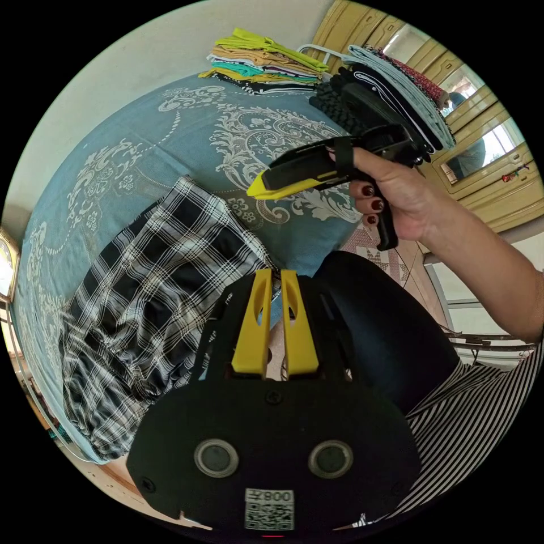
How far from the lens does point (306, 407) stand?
4.4cm

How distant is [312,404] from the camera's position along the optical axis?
0.146ft
